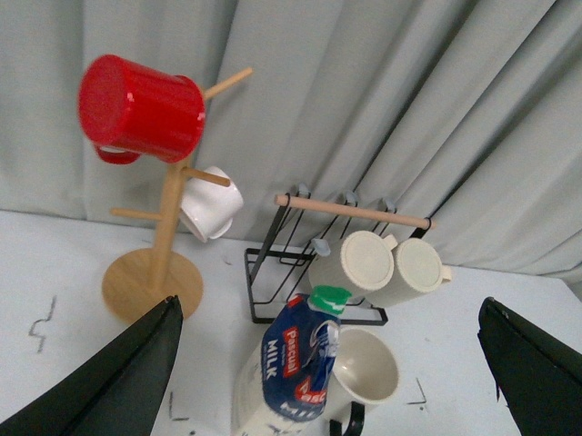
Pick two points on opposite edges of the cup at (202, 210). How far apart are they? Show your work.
True size ~ 6.8 cm
Opposite edges: (181, 209), (237, 212)
Apparent size = sqrt((237 - 181)**2 + (212 - 209)**2) = 56 px
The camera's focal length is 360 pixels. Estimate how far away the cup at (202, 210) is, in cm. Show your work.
Distance from the camera = focal length * true size / apparent size = 360 * 6.8 / 56 = 43.7 cm
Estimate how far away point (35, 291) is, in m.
0.427
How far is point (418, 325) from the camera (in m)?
0.614
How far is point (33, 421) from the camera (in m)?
0.059
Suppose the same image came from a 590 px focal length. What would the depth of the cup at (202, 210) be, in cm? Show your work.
Distance from the camera = focal length * true size / apparent size = 590 * 6.8 / 56 = 71.6 cm
